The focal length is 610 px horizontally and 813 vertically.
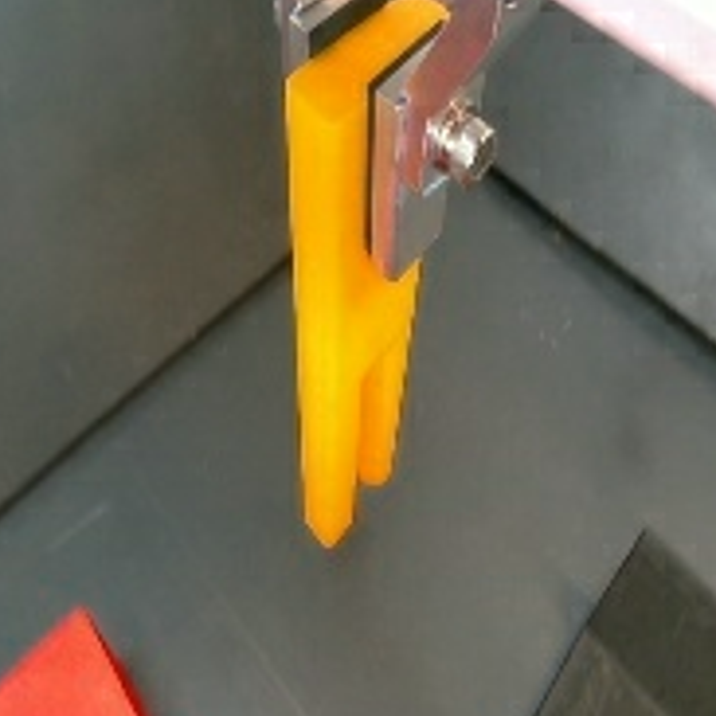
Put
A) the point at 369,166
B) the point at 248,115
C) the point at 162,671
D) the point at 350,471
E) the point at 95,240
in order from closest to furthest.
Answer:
the point at 369,166
the point at 350,471
the point at 162,671
the point at 95,240
the point at 248,115

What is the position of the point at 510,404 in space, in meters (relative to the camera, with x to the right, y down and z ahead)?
(0.078, 0.018, 0.316)

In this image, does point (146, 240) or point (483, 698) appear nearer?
point (483, 698)

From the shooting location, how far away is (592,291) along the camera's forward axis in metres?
0.353

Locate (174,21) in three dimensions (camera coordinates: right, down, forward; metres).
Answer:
(-0.093, -0.127, 0.299)

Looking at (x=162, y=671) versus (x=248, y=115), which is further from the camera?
(x=248, y=115)

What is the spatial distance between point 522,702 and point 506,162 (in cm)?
23.5

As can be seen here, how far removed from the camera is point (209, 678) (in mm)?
250

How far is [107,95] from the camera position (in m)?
0.284

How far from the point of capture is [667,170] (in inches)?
13.33

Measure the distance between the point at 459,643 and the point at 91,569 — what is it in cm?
16.1

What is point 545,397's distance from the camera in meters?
0.319

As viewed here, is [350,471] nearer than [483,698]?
Yes

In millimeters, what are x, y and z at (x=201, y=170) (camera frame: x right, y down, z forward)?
(-81, -73, 313)

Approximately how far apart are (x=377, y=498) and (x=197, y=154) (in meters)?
0.160

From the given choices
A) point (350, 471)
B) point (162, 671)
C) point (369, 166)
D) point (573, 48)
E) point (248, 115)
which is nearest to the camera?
point (369, 166)

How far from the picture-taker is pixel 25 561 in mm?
267

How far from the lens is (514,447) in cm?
30.5

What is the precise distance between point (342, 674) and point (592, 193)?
245mm

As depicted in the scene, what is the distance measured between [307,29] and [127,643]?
8.26 inches

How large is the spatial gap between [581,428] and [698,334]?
3.50 inches

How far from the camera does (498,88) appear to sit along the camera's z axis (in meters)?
0.382

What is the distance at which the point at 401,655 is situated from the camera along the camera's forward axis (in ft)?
0.848
